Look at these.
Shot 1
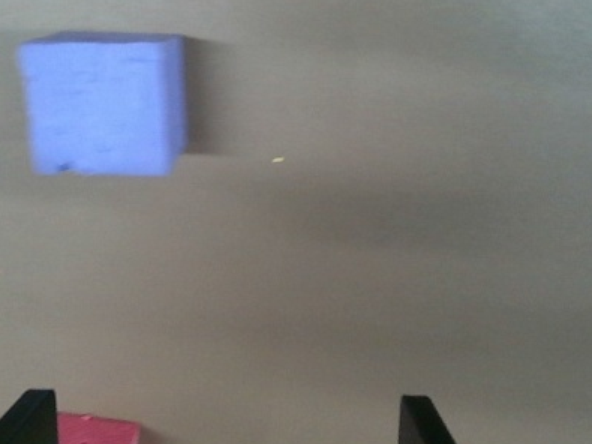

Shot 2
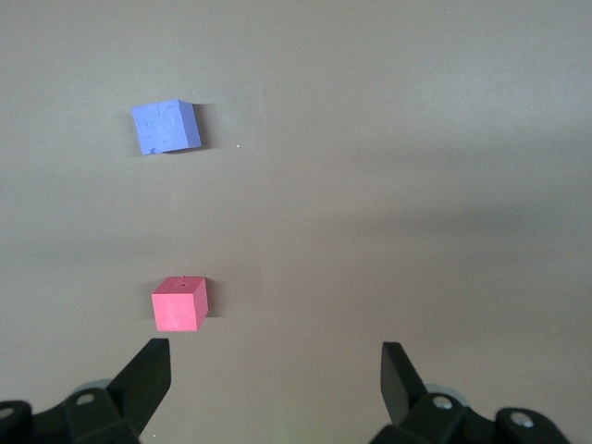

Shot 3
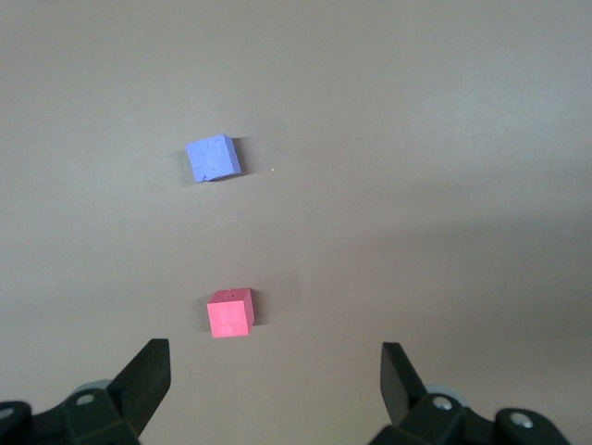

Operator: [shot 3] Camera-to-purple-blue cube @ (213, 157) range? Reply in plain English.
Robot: About 53.7 centimetres from the camera.
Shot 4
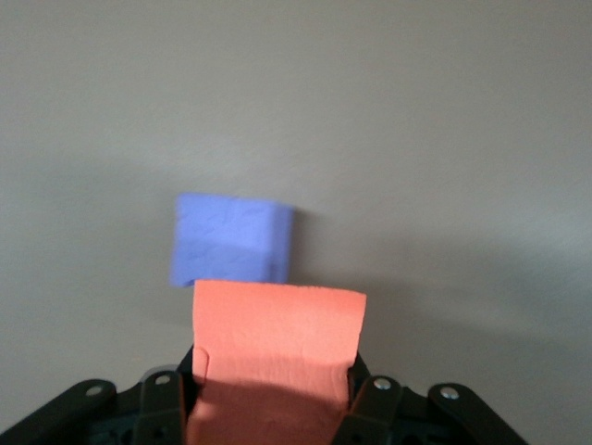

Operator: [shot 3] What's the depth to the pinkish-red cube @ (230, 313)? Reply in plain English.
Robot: About 57.5 centimetres from the camera.
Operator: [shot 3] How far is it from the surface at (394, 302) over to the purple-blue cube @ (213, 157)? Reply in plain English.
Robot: About 38.4 centimetres apart.
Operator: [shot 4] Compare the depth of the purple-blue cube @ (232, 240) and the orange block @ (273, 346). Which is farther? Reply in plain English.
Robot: The more distant is the purple-blue cube.
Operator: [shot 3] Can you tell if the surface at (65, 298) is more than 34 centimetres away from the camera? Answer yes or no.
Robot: Yes
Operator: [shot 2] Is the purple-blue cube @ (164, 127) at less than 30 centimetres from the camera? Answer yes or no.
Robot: No
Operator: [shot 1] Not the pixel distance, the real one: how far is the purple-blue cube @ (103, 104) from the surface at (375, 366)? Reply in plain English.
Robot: I'd say 23.4 centimetres.
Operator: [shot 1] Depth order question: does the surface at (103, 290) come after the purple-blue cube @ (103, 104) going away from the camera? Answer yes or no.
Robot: Yes
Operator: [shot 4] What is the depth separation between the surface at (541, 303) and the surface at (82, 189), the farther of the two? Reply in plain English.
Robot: Depth difference is 6.3 centimetres.
